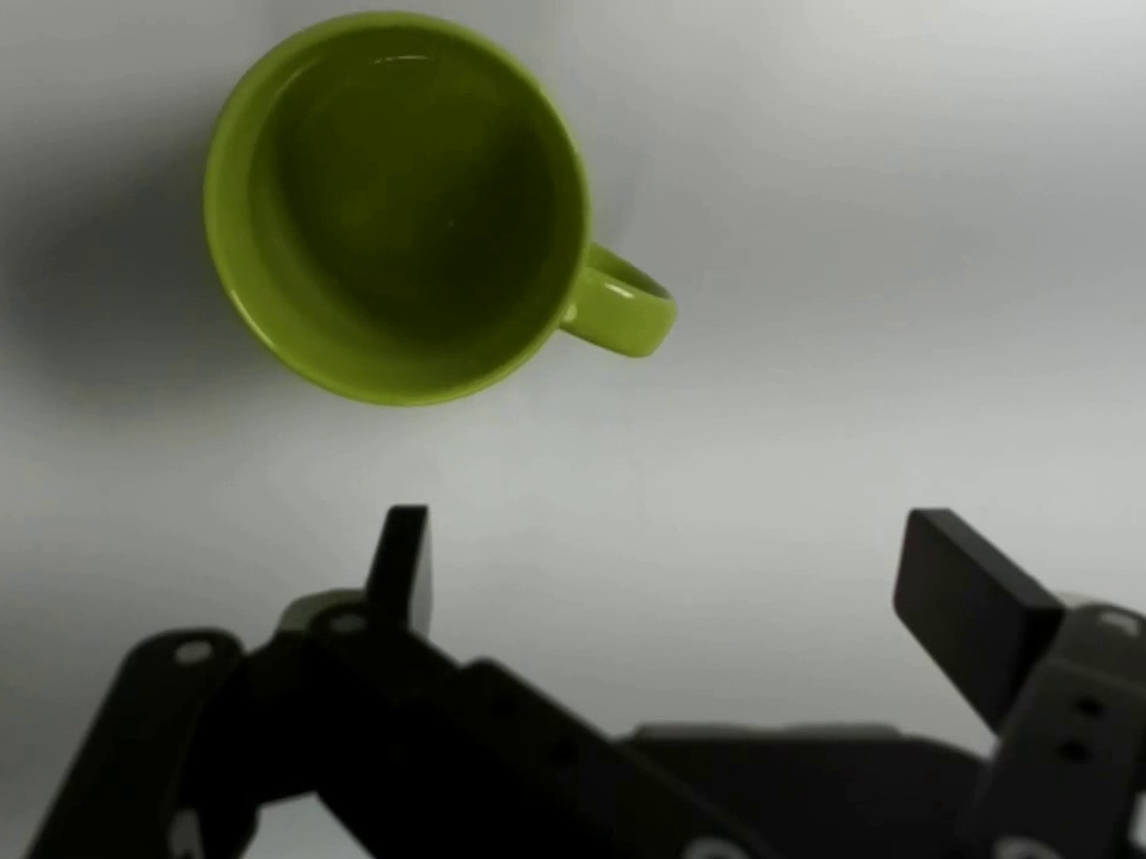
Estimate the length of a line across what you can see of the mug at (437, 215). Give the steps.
True span ≈ 8.2 cm
Edges: (251, 330), (569, 134)
Span in the image = sqrt((569 - 251)^2 + (330 - 134)^2) = 374 px
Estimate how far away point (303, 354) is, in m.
0.21
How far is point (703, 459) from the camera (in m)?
0.33
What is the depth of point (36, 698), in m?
0.35
